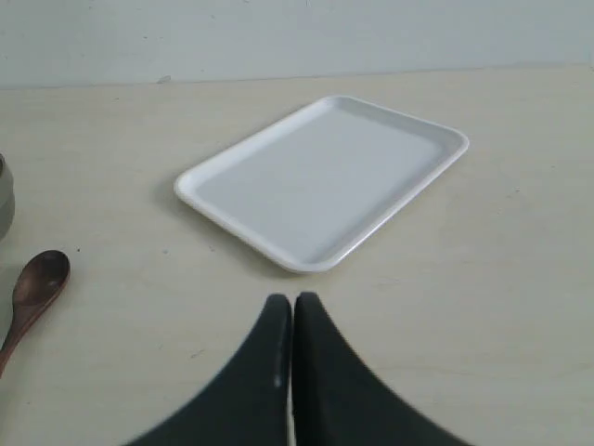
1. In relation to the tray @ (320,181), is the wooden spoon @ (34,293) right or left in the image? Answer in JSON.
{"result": "left"}
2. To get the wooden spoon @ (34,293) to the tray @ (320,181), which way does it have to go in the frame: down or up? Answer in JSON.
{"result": "up"}
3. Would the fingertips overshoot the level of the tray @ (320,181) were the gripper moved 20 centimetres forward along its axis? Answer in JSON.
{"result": false}
